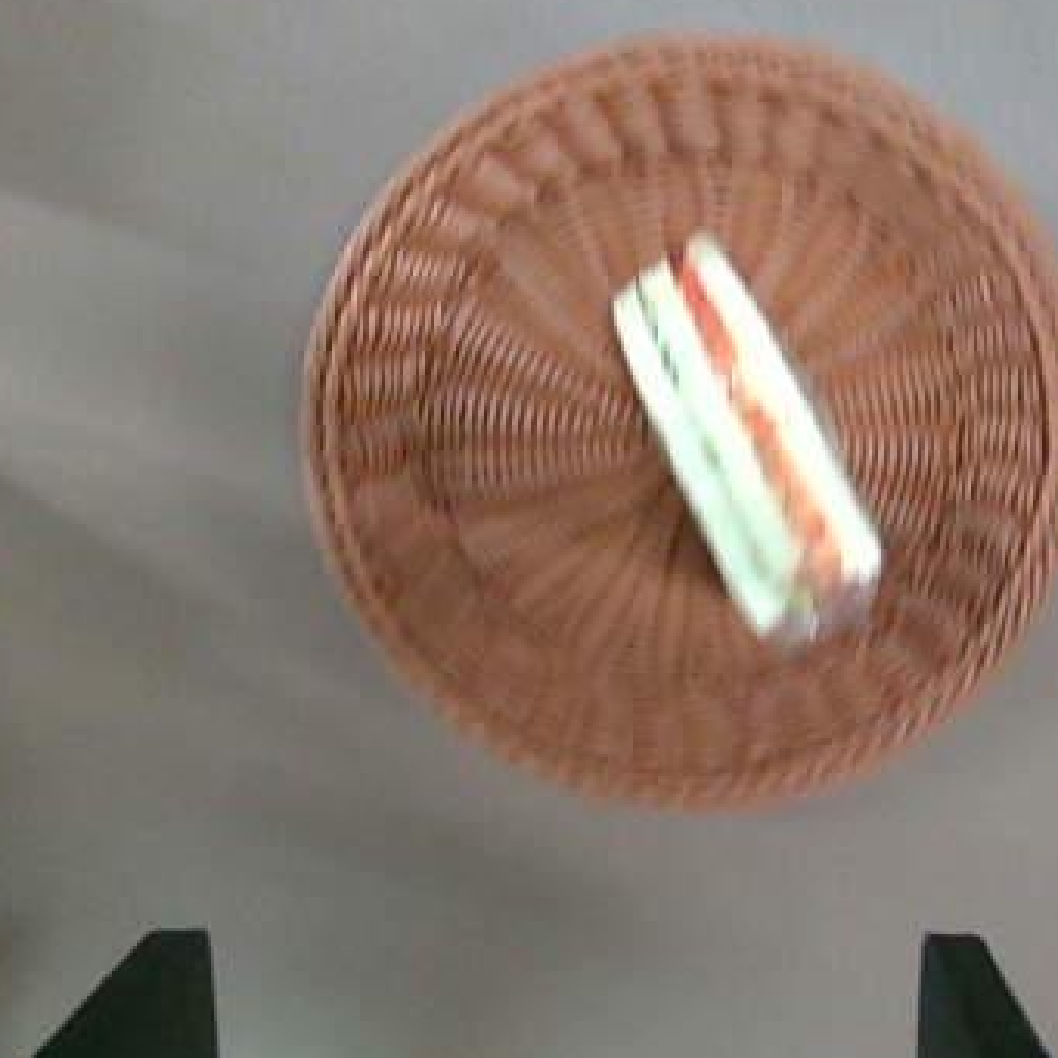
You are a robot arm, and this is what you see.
[request] How far from the camera would you say the round reddish-brown wicker basket is?
A: 49.5 centimetres
B: 89.3 centimetres
C: 27.4 centimetres
D: 161.4 centimetres
[reply] A: 49.5 centimetres
[request] Hey, how wide's the sandwich?
A: 3.1 centimetres
B: 1.9 centimetres
C: 5.1 centimetres
[reply] C: 5.1 centimetres
[request] the round reddish-brown wicker basket how wide
A: 28.9 centimetres
B: 16.7 centimetres
[reply] A: 28.9 centimetres
